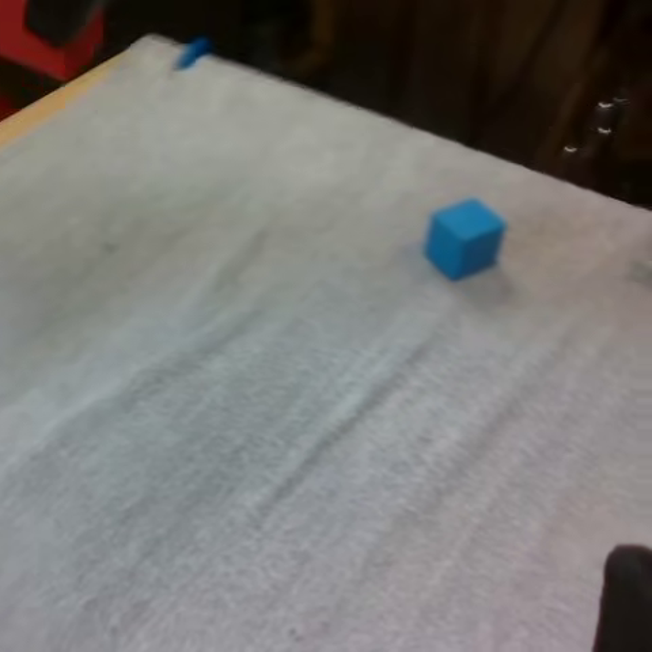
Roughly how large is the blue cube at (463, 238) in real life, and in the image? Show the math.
Real size: about 5.6 cm
Opposite edges: (425, 254), (505, 222)
Apparent size = sqrt((505 - 425)^2 + (254 - 222)^2) = 86 px
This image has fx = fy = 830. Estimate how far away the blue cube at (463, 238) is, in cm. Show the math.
Distance = focal length * real size / apparent size = 830 * 5.6 / 86 = 54.0 cm
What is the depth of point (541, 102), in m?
1.617
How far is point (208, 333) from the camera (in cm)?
54.9
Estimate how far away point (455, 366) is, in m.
0.526
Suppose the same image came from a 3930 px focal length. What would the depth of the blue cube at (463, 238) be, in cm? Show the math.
Distance = focal length * real size / apparent size = 3930 * 5.6 / 86 = 255.9 cm
